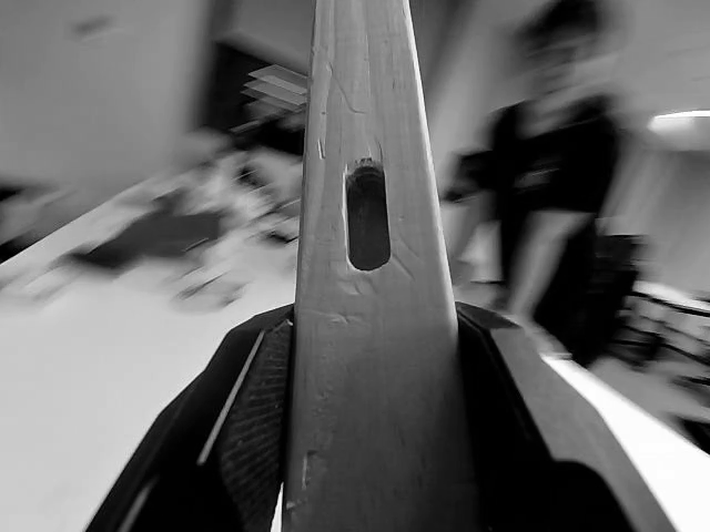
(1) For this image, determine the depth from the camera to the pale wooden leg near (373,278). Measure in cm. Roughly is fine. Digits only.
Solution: 8
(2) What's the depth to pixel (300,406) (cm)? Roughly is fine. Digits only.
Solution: 7
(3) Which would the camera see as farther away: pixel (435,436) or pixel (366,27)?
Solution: pixel (366,27)
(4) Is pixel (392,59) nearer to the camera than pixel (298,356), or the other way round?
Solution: pixel (298,356)
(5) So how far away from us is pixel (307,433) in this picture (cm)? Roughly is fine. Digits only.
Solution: 7
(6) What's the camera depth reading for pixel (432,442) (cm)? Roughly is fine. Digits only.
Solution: 7
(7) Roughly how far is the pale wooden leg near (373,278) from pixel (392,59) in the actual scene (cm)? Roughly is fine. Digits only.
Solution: 7
